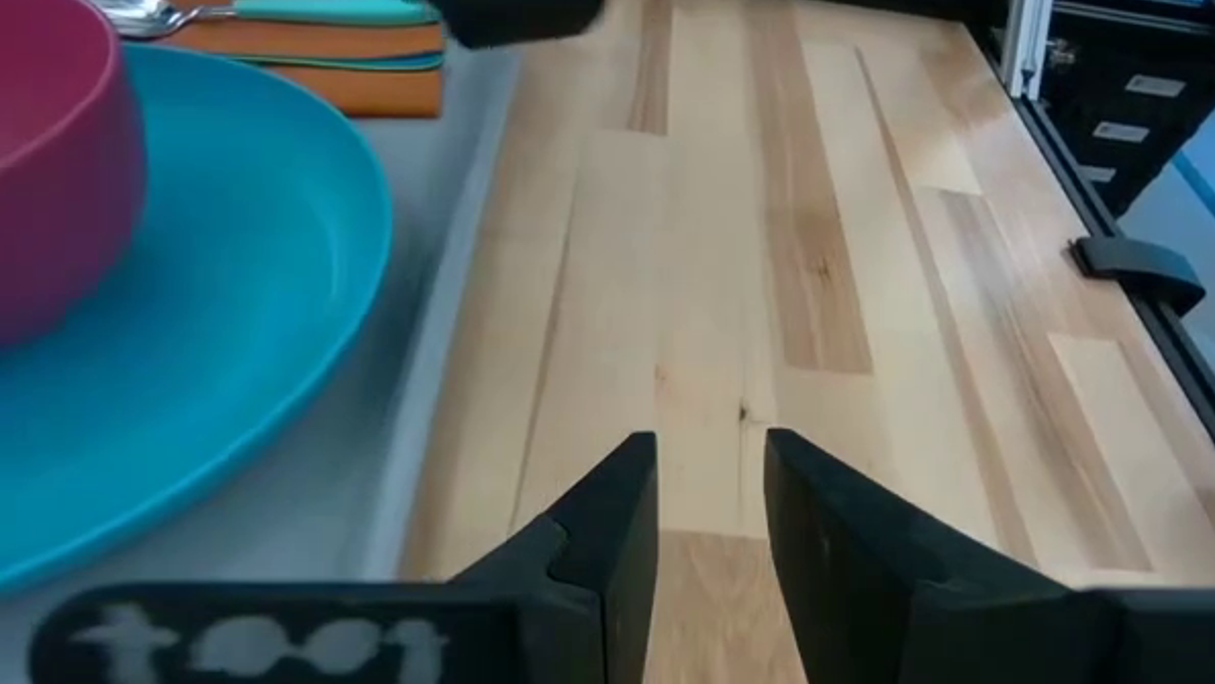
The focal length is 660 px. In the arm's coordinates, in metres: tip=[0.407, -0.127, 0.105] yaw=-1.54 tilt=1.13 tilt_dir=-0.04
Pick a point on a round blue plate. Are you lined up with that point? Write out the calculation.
Round blue plate: at (244, 319)
Spot straight below the gripper: (634, 678)
Error right in the image ≈ -0.149 m
Error up in the image ≈ 0.111 m
Image right, in the arm's axes = (cos(yaw), sin(yaw)) = (cos(-1.54), sin(-1.54)) = (0.031, -1.000)
Image up, in the arm's axes = (-sin(yaw), cos(yaw)) = (1.000, 0.031)
Move = error right × image right + error up × image up = -0.149 × (0.031, -1.000) + 0.111 × (1.000, 0.031) = (0.106, 0.152) m
Goal = tip + move = (0.407, -0.127) + (0.106, 0.152) = (0.513, 0.025) m
Length of the move = √(0.106² + 0.152²) = 0.185 m
Lined up (within 0.02 m)? 0.185 ≥ 0.02, so no
